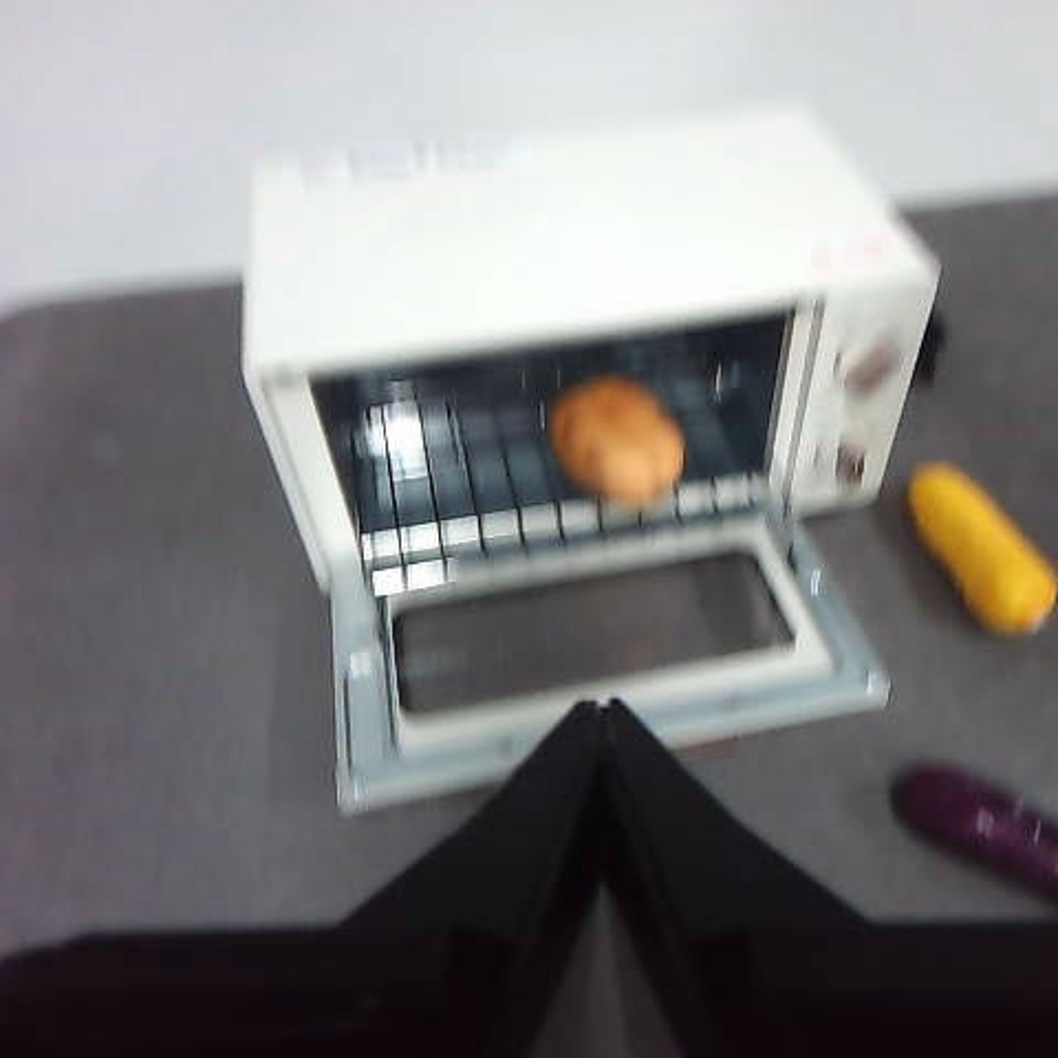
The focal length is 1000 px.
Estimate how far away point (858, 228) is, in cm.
54.3
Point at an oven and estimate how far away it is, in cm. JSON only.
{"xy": [558, 232], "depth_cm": 55.1}
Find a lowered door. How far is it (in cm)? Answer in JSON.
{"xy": [596, 660], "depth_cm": 61.0}
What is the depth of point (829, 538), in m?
0.670
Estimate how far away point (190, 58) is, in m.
0.757
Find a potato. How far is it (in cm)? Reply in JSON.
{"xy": [618, 437], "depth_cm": 53.8}
